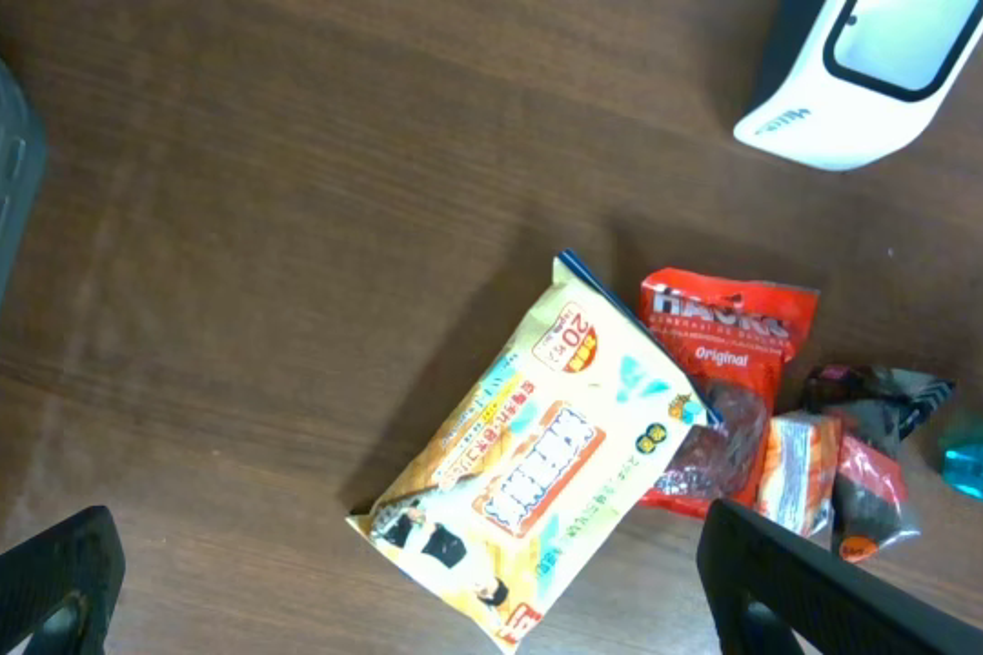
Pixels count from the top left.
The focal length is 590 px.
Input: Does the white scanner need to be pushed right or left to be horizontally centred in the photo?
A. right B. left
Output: B
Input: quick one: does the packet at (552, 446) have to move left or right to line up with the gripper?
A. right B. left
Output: B
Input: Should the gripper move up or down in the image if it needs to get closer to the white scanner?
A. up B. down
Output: A
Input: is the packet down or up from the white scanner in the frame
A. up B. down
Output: B
